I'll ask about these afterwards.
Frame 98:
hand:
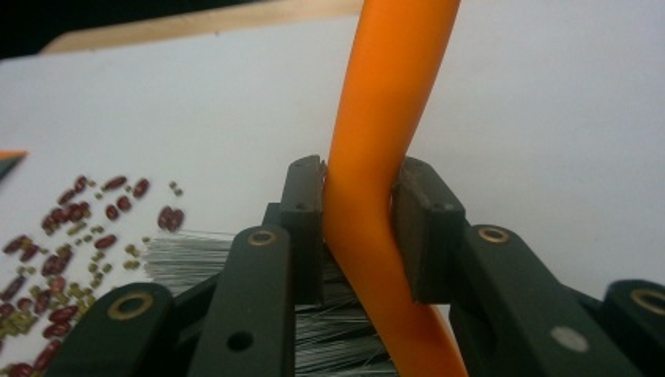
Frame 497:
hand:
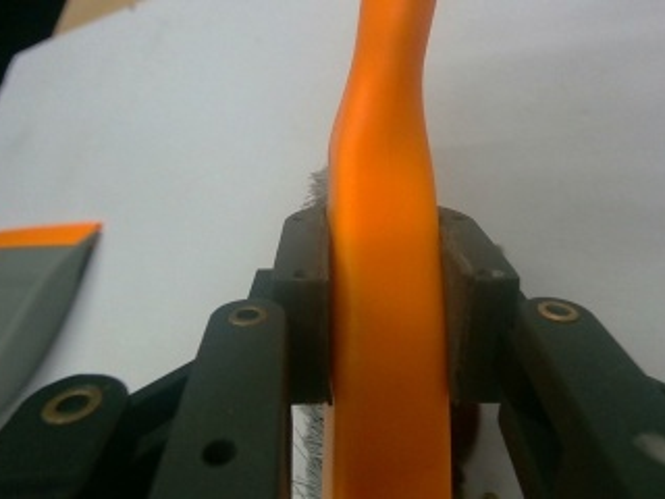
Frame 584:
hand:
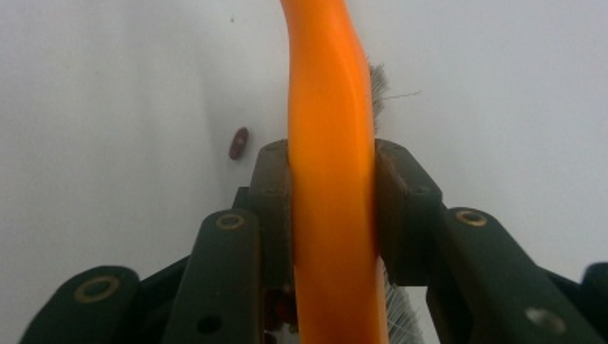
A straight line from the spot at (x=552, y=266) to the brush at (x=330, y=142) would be 16cm long.
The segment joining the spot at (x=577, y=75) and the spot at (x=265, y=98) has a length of 21cm.
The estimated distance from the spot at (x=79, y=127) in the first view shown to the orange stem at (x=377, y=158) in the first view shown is 36cm.
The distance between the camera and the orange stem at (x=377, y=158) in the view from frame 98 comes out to 9cm.
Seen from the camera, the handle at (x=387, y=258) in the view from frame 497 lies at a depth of 9cm.
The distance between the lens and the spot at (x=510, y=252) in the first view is 7cm.
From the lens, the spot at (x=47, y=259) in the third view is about 12cm away.
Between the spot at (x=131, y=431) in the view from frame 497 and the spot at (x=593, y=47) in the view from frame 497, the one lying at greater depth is the spot at (x=593, y=47) in the view from frame 497.
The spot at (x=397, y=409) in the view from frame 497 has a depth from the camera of 8cm.
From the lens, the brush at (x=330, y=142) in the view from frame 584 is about 9cm away.
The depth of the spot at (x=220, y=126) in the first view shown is 27cm.
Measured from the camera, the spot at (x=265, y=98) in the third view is 15cm away.
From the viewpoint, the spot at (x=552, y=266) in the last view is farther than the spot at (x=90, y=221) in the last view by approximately 5cm.
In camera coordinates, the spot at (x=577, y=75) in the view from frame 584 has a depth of 22cm.
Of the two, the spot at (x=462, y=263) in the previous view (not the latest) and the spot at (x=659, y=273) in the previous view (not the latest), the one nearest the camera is the spot at (x=462, y=263) in the previous view (not the latest).
